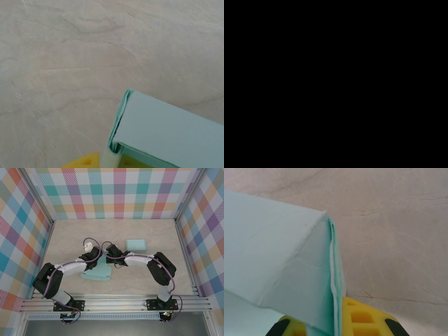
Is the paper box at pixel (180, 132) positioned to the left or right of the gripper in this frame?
right
